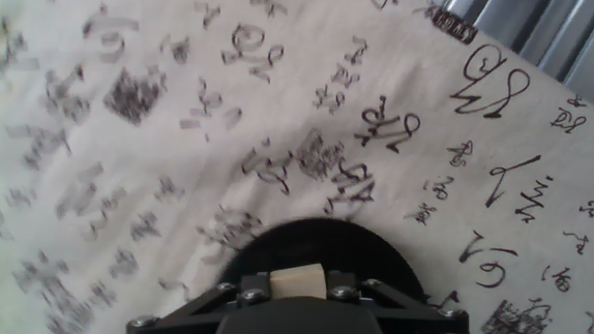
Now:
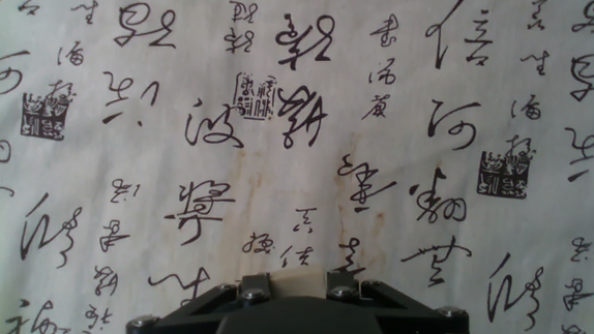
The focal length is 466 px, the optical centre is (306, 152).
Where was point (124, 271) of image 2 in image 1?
out of view
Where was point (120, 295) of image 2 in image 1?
out of view
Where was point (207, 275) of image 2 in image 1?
out of view
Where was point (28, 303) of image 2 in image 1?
out of view
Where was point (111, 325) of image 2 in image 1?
out of view
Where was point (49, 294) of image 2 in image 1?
out of view
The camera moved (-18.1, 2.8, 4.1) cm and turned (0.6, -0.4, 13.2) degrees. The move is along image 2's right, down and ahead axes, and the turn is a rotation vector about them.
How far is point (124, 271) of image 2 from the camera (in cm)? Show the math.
Same point in image 1: out of view, so can't triangulate
Estimated depth ≈ 30.5 cm
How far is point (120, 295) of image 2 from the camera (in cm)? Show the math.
Same point in image 1: out of view, so can't triangulate
Estimated depth ≈ 30.4 cm
